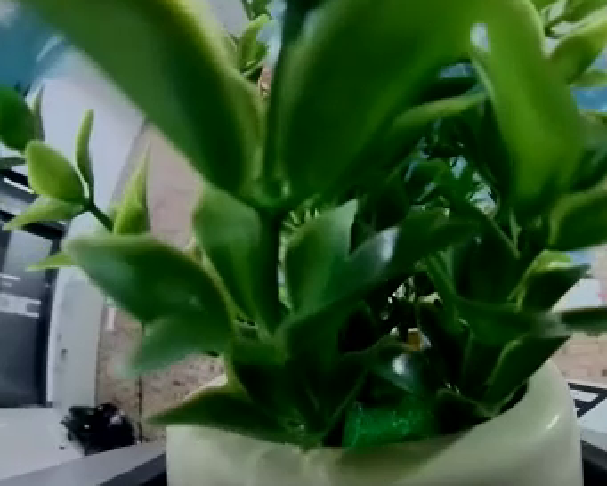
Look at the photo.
The range from the camera to point (212, 374) is 78.0 in.
The distance from the camera to point (595, 371) is 28.6 in.
Point (563, 349) appears at a camera distance of 34.1 in.
Between point (212, 374) and point (600, 292), the distance is 104.9 in.
